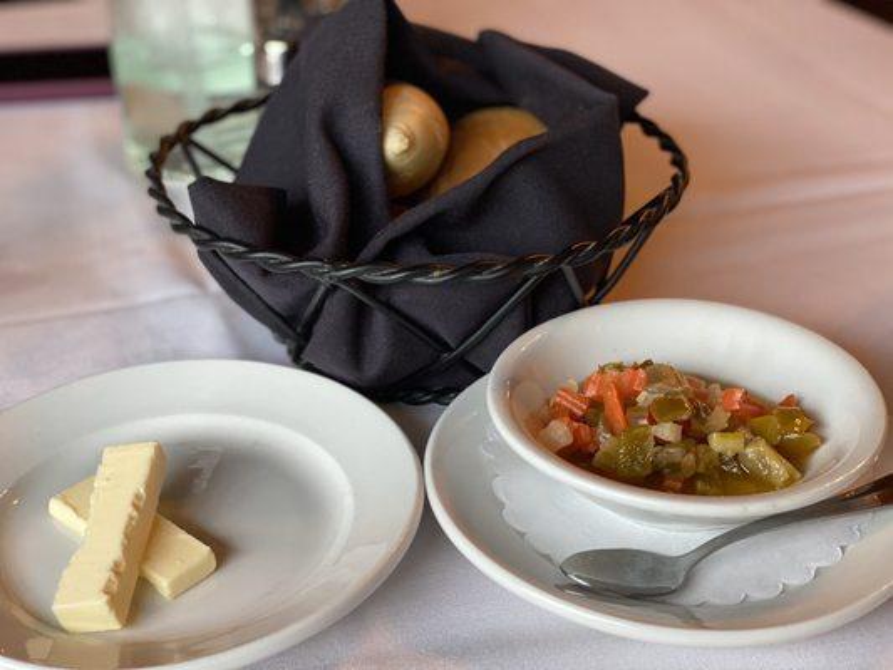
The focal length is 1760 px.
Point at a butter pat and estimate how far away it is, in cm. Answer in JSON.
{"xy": [113, 540], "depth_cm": 55.6}
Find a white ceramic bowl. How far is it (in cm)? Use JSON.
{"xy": [709, 357], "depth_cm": 62.9}
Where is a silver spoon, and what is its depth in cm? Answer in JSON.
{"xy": [677, 568], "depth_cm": 55.2}
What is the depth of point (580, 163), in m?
0.65
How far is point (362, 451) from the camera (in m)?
0.61
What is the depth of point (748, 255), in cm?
78.7
